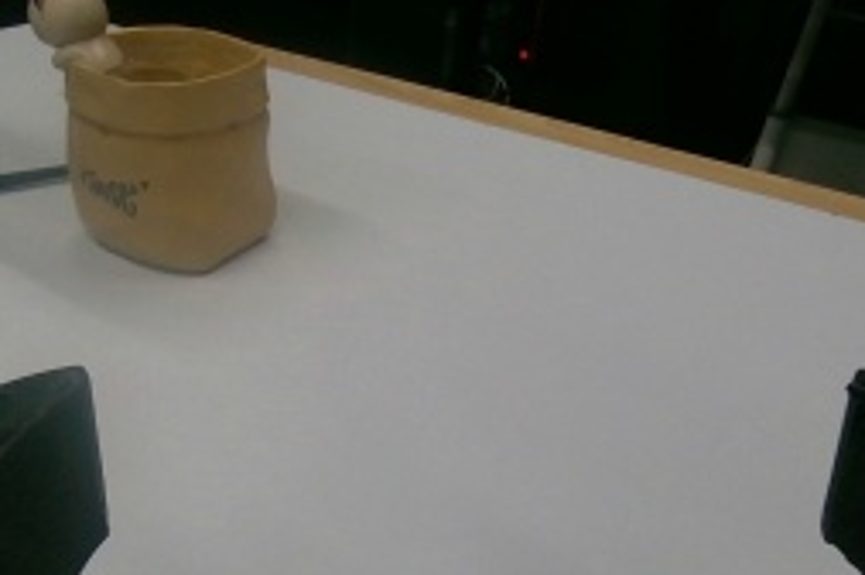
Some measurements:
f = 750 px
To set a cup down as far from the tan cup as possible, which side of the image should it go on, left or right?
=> right
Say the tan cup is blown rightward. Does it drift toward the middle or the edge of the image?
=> the middle
